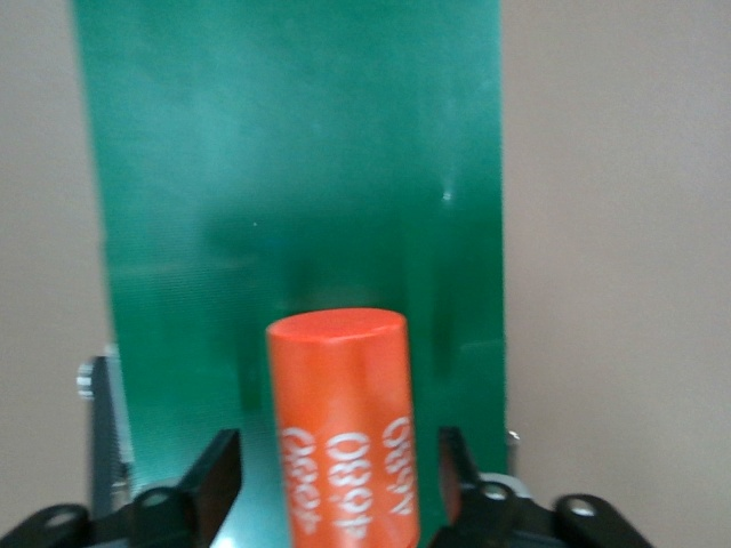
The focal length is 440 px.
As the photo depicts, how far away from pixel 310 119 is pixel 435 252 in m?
0.067

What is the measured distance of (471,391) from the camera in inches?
7.03

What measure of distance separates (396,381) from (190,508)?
0.216 ft

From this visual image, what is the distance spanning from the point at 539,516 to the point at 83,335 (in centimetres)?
22.2

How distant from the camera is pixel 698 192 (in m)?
0.260

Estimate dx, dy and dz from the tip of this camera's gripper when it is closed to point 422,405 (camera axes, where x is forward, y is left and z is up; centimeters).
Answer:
(1.2, -3.1, 1.2)

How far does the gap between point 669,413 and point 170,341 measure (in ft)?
0.957

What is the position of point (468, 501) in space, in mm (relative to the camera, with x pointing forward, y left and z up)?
(108, -25, -55)

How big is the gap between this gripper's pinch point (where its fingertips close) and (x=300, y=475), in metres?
0.031

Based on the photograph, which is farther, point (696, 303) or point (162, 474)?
point (696, 303)

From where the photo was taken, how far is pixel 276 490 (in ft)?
0.566

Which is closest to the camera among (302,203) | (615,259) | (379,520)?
(379,520)

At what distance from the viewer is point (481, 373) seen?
178 millimetres

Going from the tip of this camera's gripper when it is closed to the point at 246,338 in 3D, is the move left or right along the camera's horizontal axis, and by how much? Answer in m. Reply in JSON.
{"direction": "left", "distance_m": 0.036}

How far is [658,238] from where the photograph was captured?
0.260 metres

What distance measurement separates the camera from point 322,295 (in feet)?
0.542

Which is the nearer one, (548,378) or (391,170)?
(391,170)

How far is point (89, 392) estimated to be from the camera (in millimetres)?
191

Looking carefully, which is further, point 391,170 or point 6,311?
point 6,311

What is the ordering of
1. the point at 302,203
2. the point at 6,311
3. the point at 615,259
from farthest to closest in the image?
the point at 615,259, the point at 6,311, the point at 302,203

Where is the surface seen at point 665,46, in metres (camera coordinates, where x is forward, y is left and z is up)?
(0.248, -0.167, 0.131)

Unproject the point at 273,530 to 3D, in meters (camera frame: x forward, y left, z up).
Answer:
(0.175, 0.038, -0.100)

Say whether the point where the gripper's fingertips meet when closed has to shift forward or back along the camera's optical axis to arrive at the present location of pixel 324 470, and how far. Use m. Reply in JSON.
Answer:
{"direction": "back", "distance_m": 0.033}

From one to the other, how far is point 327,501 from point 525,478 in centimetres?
18.3

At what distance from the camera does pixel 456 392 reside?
0.178m

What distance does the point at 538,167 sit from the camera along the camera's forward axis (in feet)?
0.807

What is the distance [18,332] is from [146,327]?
0.112m
